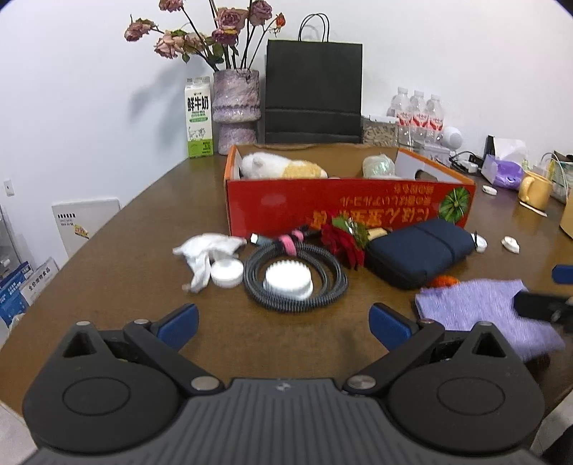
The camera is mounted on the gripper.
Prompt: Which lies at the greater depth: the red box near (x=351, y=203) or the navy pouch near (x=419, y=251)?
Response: The red box, by depth.

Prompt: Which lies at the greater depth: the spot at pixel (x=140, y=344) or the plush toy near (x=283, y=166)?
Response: The plush toy near (x=283, y=166), by depth.

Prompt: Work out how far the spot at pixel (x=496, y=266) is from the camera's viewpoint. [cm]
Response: About 24.9 cm from the camera.

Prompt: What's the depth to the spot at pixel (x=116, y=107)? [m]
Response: Maybe 0.710 m.

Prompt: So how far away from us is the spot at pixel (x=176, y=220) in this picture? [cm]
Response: Maybe 34.7 cm.

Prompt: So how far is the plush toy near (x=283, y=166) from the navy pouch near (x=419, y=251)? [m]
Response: roughly 0.216 m

